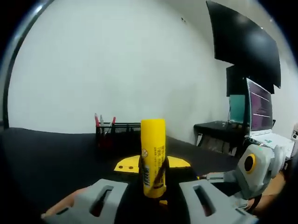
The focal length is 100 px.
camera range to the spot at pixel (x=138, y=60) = 640 mm.
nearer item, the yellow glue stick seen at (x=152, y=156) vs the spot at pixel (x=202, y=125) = The yellow glue stick seen at (x=152, y=156).
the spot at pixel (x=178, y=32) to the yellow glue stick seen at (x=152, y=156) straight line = 1298 mm.
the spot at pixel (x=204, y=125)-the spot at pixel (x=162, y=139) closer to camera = The spot at pixel (x=162, y=139).
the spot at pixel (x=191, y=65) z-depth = 1007 mm.
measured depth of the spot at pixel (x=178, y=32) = 857 mm.
